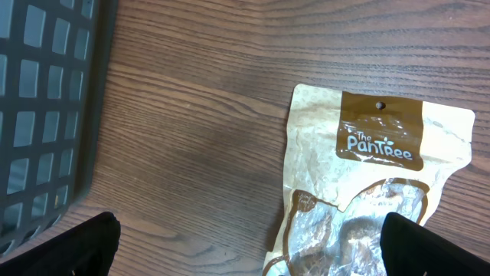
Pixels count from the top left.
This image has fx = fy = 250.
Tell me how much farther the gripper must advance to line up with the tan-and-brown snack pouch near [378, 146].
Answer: Around 114 mm.
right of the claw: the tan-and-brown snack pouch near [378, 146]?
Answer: Yes.
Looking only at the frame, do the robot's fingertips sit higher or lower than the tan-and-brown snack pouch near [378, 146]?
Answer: Lower.
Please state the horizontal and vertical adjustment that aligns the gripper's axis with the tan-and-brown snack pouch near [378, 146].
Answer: 112 mm to the right / 26 mm down.
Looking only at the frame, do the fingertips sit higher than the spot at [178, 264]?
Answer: Yes.
